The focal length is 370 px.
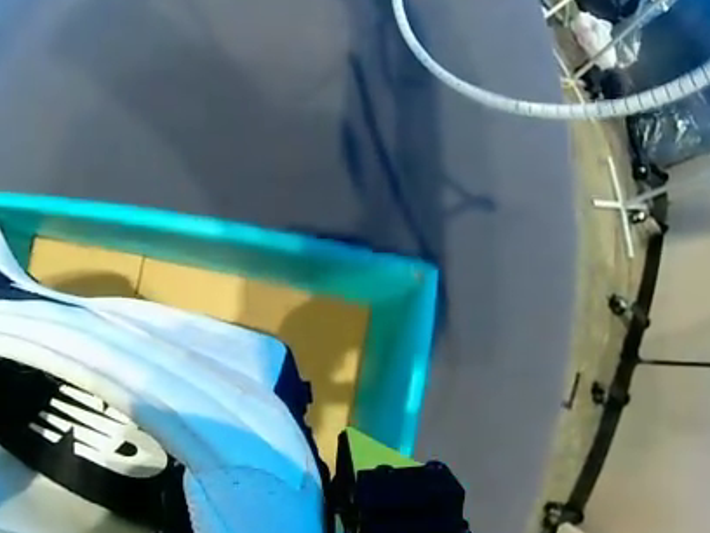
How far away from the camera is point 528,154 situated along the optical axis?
388mm

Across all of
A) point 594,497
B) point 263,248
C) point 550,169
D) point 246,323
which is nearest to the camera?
point 263,248

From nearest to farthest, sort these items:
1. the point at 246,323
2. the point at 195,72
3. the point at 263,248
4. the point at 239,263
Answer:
the point at 263,248 < the point at 239,263 < the point at 246,323 < the point at 195,72

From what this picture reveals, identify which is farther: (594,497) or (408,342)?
(594,497)

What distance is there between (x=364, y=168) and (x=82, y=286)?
0.300 m

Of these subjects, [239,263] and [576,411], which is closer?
[239,263]

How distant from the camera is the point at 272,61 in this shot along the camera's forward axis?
0.355 m

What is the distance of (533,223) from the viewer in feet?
1.223

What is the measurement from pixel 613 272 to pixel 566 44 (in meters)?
1.259

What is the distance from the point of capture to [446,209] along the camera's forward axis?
35.6 cm

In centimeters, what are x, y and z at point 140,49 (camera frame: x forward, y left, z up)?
(33.6, 25.1, 27.3)

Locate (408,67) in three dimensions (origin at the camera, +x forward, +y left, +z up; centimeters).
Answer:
(38.2, -6.7, 23.2)

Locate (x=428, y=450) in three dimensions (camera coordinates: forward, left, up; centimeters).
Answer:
(31.7, -7.5, -17.3)

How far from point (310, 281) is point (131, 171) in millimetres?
223

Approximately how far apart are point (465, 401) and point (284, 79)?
0.377 metres

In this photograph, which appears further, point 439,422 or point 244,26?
point 244,26

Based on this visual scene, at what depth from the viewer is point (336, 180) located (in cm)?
34.3

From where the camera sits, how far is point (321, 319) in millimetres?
314

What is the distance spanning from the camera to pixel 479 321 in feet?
1.127

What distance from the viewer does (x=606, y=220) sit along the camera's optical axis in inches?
52.77

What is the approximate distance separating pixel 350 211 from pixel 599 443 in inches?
59.30

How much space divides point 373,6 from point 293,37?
4.91 inches

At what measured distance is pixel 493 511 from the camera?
317 millimetres
